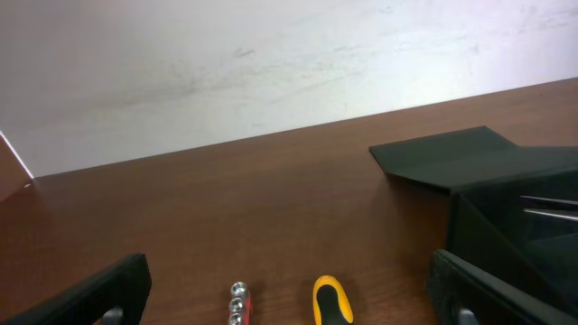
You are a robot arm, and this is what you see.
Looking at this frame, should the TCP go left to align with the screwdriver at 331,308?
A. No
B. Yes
A. No
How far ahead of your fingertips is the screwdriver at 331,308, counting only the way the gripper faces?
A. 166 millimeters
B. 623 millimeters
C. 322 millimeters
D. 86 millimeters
D. 86 millimeters
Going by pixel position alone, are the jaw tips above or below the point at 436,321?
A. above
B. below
A. above
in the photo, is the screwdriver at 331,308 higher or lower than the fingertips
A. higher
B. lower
B. lower
